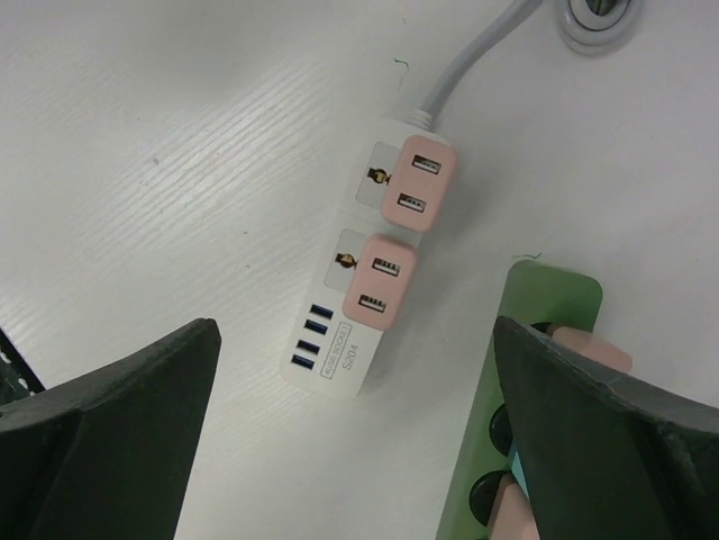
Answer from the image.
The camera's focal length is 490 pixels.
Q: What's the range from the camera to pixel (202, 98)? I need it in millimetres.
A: The depth is 291 millimeters.
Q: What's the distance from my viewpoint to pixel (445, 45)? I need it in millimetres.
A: Its depth is about 280 millimeters.
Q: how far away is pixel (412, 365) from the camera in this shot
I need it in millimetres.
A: Maybe 303 millimeters.
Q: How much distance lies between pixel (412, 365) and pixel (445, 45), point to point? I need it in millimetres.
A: Just about 191 millimeters.
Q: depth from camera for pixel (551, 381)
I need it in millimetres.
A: About 104 millimeters from the camera.
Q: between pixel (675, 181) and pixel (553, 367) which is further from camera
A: Pixel (675, 181) is further away.
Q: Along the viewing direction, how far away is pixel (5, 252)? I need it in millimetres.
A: Around 308 millimeters.
